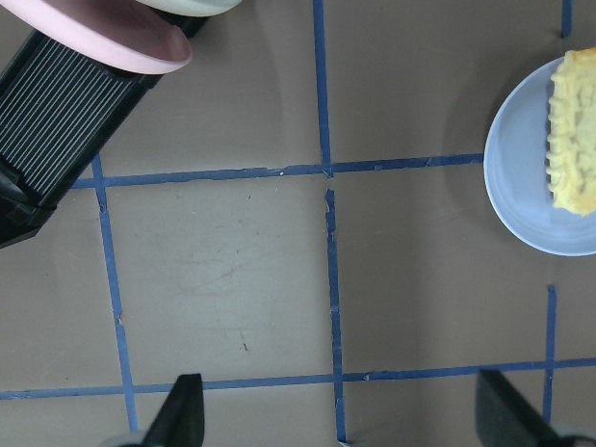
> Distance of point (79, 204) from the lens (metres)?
About 0.469 metres
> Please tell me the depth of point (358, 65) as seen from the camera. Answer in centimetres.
About 44.4 centimetres
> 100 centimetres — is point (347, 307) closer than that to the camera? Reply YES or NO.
YES
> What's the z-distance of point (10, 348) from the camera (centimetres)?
About 50.2 centimetres
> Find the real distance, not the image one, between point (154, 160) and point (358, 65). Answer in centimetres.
About 22.9 centimetres
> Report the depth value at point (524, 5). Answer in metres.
About 0.433 metres
